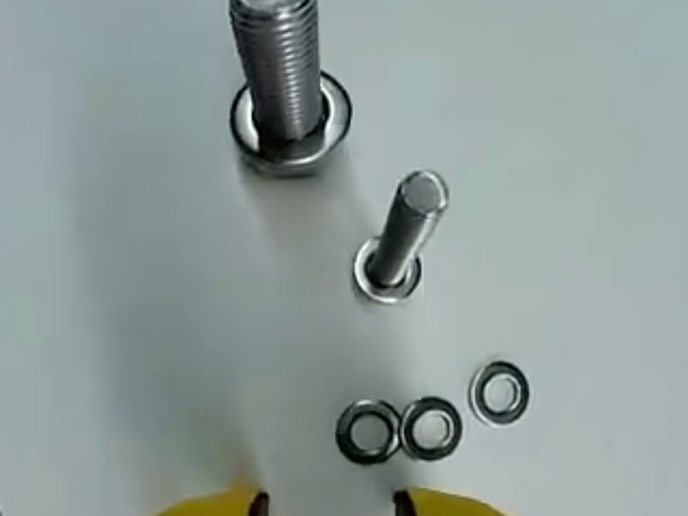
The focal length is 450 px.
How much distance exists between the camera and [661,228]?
14.8cm

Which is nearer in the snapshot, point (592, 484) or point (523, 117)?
point (592, 484)

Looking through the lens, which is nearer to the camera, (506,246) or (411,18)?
(506,246)

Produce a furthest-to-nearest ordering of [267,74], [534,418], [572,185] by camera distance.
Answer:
1. [572,185]
2. [534,418]
3. [267,74]

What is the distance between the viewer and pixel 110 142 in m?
0.149

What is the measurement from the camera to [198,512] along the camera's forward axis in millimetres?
87

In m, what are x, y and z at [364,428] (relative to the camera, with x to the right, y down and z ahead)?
(0.006, 0.050, 0.126)

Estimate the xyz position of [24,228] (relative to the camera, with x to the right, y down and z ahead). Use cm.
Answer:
(-11.9, -1.3, 13.9)

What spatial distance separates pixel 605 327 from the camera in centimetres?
13.7

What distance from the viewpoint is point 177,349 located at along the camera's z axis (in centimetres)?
13.0

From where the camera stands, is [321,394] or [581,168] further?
[581,168]

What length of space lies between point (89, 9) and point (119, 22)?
2.6 cm

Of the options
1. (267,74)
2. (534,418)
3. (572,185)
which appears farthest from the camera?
(572,185)

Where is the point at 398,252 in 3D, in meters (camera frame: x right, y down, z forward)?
(0.013, -0.001, 0.106)

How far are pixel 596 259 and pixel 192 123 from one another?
0.151m

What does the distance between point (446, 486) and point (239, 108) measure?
134 mm

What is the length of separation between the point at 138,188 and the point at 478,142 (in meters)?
0.119

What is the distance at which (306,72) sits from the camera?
0.106m

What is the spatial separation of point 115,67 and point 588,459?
0.231 m

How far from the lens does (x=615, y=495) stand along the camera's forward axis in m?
0.121

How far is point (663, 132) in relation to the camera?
16.1 centimetres

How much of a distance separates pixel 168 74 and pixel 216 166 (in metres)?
0.050

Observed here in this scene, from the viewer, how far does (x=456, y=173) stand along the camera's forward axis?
14.9cm
